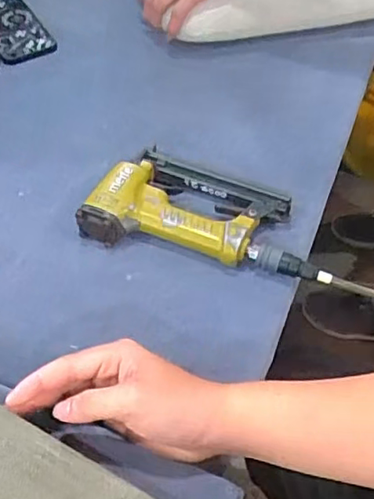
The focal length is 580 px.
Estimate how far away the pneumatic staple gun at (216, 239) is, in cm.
60.6
